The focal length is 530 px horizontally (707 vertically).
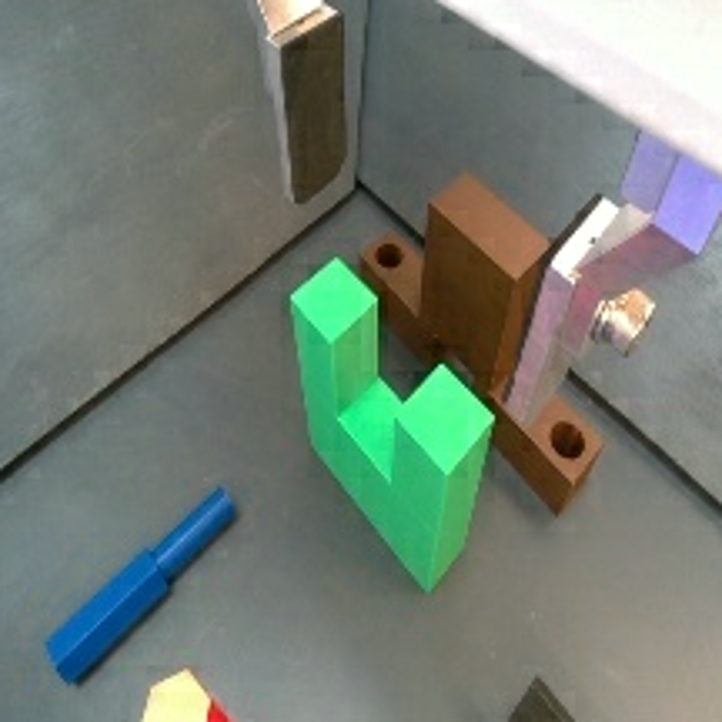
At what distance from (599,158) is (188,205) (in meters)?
0.266

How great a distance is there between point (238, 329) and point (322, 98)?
10.03 inches

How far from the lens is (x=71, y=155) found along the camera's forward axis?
328mm

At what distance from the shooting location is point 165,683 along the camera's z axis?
6.66 inches

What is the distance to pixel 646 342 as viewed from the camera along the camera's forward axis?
1.041 ft

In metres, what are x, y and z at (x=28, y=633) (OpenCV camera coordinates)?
(-0.175, 0.108, 0.276)

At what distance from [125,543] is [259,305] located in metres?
0.150

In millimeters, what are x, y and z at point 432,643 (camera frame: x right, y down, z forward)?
(38, 111, 269)

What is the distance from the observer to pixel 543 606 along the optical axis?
0.276 meters

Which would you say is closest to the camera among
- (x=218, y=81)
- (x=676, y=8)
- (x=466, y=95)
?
(x=676, y=8)

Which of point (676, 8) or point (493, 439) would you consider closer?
point (676, 8)

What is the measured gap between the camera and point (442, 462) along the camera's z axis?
0.677 ft

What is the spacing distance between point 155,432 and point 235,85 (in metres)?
0.192

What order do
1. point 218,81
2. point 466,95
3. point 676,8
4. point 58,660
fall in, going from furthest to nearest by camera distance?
point 218,81
point 466,95
point 58,660
point 676,8

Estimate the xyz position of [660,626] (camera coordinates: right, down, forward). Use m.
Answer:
(0.159, 0.106, 0.269)

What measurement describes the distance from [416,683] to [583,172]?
0.237 meters

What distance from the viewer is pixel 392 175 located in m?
0.412

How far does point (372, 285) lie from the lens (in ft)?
1.199

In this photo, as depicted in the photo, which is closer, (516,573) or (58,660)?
(58,660)

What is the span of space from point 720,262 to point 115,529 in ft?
1.166

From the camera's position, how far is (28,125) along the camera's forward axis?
1.037ft

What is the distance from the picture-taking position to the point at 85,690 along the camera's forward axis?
0.860 ft

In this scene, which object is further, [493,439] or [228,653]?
[493,439]
